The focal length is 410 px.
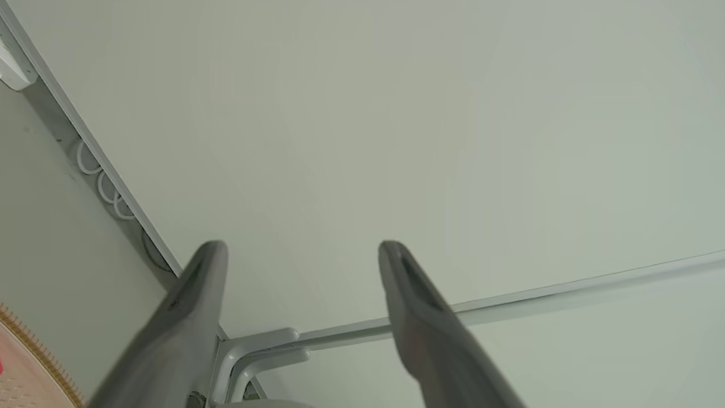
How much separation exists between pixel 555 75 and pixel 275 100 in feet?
1.35

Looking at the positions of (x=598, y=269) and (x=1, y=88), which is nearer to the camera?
(x=1, y=88)

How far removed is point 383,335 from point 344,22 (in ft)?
2.14

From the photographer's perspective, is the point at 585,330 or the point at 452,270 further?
the point at 585,330

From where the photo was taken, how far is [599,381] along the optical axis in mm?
1011

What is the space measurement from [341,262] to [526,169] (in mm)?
364

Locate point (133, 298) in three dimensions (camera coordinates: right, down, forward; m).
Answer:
(-0.441, 0.181, 0.740)

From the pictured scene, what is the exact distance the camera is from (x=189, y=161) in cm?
66.8

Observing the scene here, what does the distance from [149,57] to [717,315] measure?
1.18 metres

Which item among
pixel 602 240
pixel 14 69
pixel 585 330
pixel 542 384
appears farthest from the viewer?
pixel 542 384

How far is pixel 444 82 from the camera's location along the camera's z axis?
0.63m

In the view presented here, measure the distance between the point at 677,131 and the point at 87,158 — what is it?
99.3cm

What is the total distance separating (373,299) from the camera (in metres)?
0.86

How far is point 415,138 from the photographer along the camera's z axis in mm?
671

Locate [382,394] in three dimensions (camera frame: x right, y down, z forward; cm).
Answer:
(5.0, 48.8, 104.6)

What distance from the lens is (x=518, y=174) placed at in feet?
2.35

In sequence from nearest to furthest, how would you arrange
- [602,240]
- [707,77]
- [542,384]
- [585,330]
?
[707,77] < [602,240] < [585,330] < [542,384]

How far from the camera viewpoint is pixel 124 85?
23.47 inches

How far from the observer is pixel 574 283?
2.804 ft

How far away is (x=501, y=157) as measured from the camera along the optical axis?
0.70 metres

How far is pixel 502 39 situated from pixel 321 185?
0.34 m

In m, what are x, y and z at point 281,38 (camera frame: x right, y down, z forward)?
(-0.115, -0.233, 0.578)

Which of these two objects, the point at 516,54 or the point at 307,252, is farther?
the point at 307,252
